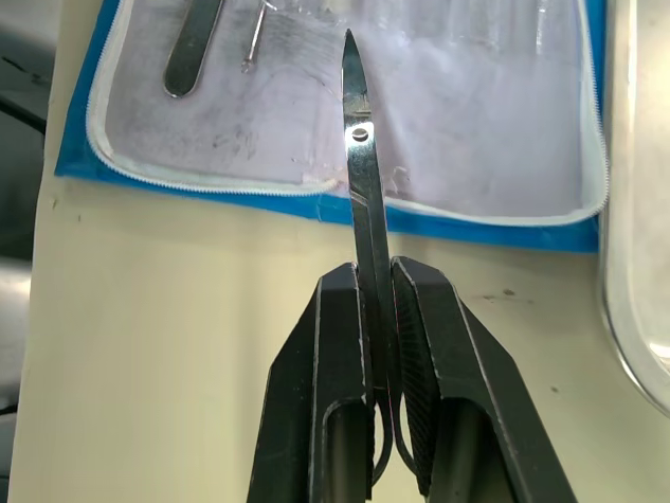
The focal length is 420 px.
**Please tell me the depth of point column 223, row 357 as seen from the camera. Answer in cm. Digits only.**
13.7

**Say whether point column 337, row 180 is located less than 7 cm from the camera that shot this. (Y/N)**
N

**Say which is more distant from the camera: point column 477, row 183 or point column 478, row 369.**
point column 477, row 183

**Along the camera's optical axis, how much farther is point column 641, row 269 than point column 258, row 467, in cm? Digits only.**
10.0

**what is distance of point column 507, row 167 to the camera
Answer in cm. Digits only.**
15.1

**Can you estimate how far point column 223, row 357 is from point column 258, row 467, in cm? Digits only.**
8.7

